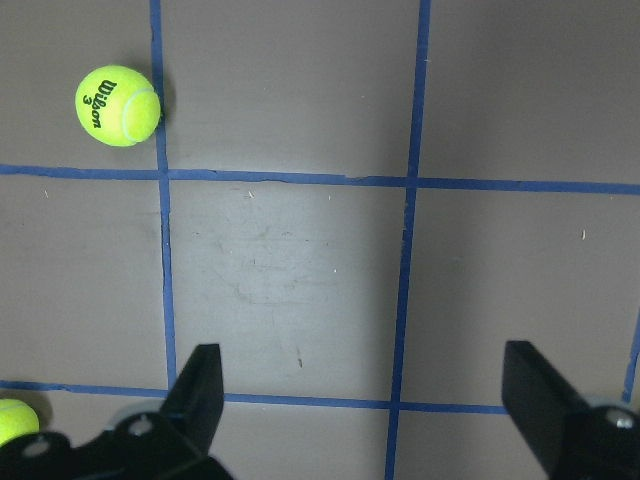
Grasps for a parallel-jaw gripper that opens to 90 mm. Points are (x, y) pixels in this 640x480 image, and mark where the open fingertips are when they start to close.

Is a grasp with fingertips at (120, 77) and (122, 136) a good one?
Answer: No

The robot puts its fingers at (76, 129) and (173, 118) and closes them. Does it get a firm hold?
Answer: Yes

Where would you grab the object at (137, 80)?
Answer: [[120, 54], [123, 157]]

